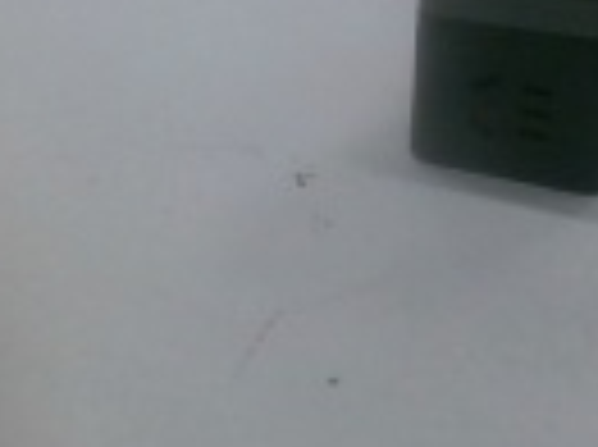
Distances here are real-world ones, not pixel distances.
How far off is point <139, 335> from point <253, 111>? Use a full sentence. Point <253, 111> and point <139, 335> sit about 11.8 centimetres from each other.
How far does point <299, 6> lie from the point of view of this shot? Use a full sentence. The range from the camera to point <299, 6> is 40.3 centimetres.
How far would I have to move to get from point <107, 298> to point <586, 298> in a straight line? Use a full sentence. Going straight from point <107, 298> to point <586, 298> covers 11.1 centimetres.
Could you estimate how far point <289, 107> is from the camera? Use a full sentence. Point <289, 107> lies at roughly 32.1 centimetres from the camera.
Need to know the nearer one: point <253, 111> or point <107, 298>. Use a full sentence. Point <253, 111> and point <107, 298> differ in depth, and the closer of them is point <107, 298>.
